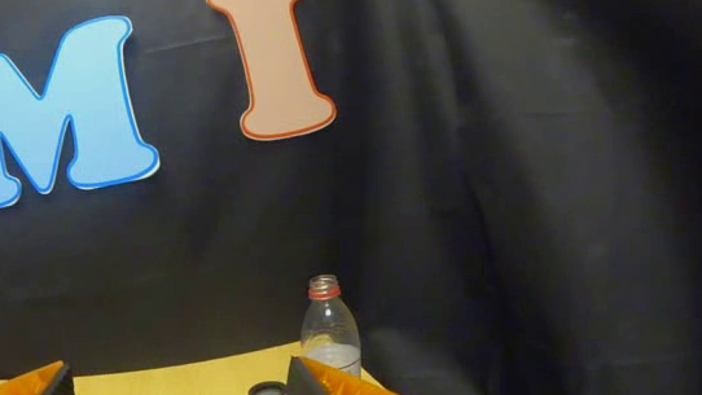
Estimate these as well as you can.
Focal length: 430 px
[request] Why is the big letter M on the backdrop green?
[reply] The letter M isn't green; it is light blue with a darker blue outline.
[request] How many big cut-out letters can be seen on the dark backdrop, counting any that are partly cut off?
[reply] There are two cut-out letters in view.
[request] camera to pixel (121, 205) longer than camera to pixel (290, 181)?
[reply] no
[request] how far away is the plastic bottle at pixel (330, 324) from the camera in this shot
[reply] It's 38.7 centimetres away.
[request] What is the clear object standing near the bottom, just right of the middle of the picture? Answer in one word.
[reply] Bottle
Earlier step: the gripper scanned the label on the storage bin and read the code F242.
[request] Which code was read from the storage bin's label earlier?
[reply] The code read from the storage bin's label was F242.
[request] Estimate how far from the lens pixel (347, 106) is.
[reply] I'd estimate 65.7 centimetres.
